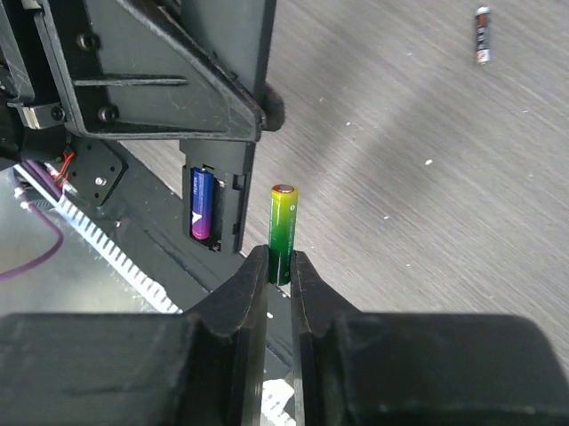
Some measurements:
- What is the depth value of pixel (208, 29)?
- Close to 135 millimeters.
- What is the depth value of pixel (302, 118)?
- Close to 335 millimeters.
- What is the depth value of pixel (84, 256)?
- Close to 433 millimeters.
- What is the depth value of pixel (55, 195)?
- Close to 433 millimeters.
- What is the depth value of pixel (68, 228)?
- Close to 435 millimeters.
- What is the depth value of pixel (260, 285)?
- Close to 99 millimeters.
